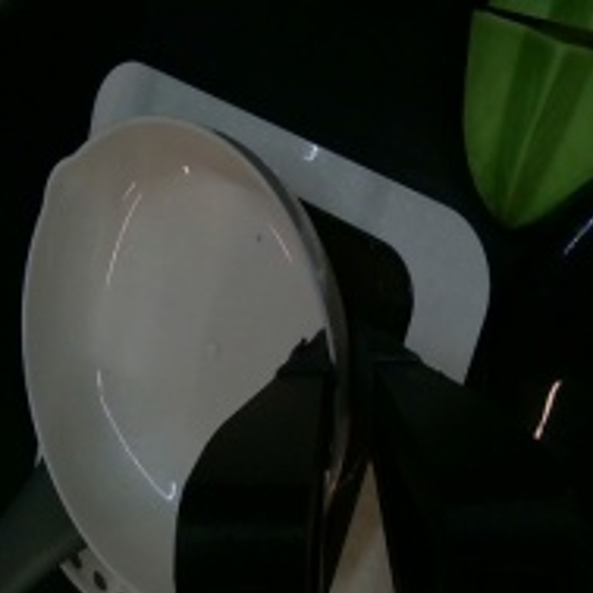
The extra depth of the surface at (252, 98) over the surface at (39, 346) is 25 millimetres.
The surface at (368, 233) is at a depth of 153 millimetres.
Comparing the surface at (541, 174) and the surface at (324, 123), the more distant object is the surface at (324, 123).
